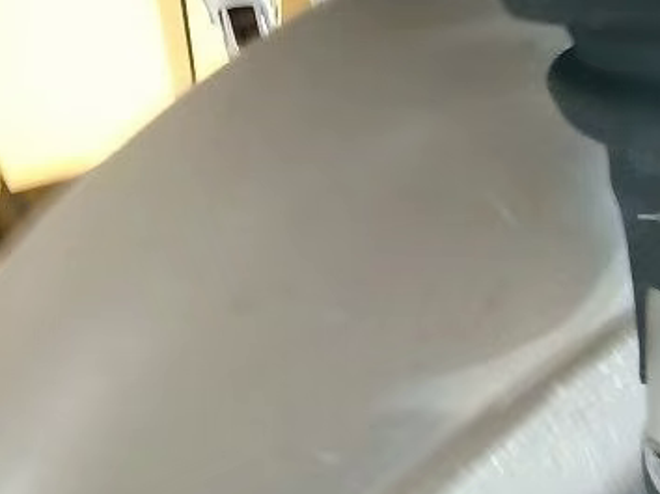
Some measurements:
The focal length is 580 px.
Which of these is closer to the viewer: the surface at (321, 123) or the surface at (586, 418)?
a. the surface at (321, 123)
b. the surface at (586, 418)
a.
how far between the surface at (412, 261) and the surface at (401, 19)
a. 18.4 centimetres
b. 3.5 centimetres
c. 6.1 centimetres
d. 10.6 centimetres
b.
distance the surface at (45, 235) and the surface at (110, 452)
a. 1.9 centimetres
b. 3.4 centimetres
b.
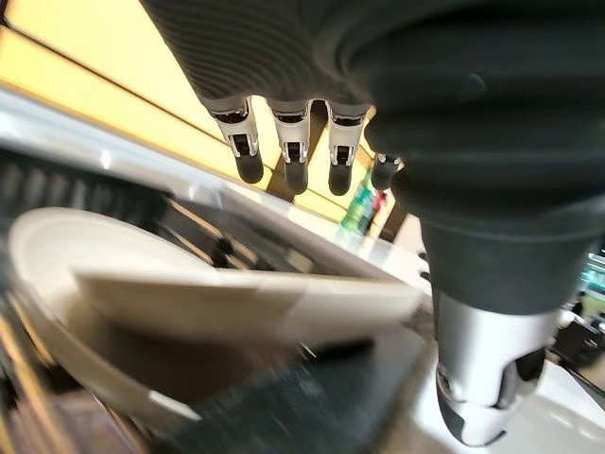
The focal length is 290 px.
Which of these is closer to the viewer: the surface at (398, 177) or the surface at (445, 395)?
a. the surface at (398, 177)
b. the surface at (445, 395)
a.
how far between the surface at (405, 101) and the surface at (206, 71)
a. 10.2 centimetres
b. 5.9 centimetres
b.
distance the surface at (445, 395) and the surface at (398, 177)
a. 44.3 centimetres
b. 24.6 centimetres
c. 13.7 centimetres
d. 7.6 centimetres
d.
